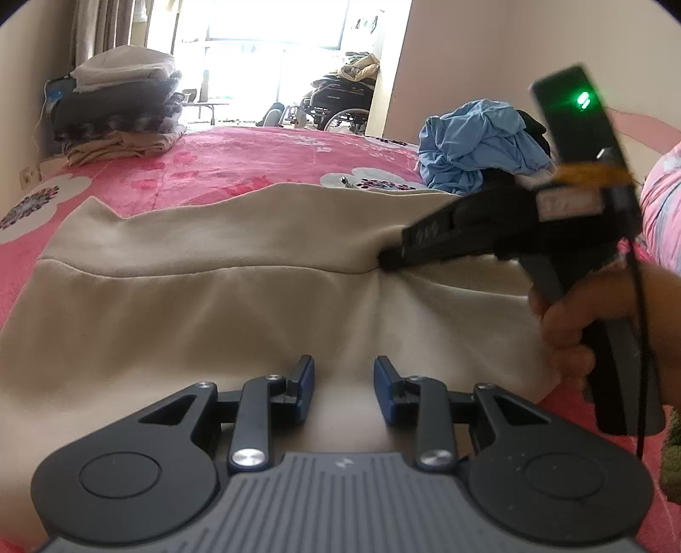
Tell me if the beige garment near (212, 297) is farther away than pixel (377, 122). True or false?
False.
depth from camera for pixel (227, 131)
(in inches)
26.2 in.
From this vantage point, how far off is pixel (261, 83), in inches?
104.6 in.
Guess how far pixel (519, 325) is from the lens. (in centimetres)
16.9 cm.
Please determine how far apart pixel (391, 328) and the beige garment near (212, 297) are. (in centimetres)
9.6 cm.
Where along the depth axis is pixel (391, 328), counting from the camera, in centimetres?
17.0 cm.
